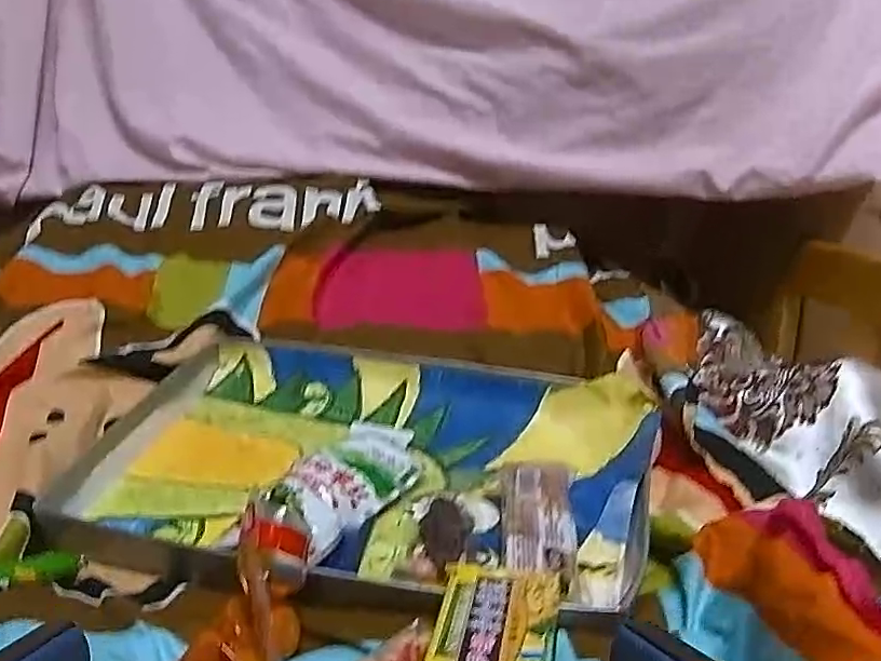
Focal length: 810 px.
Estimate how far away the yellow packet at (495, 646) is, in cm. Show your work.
Physical size: about 5.0 cm
Edges: (432, 641), (554, 651)
Size in the image = sqrt((554 - 432)^2 + (651 - 641)^2) = 122 px
Distance = focal length * physical size / size in the image = 810 * 5.0 / 122 = 33.2 cm
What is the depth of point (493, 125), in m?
0.77
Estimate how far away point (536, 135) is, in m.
0.75
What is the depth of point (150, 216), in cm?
78.3
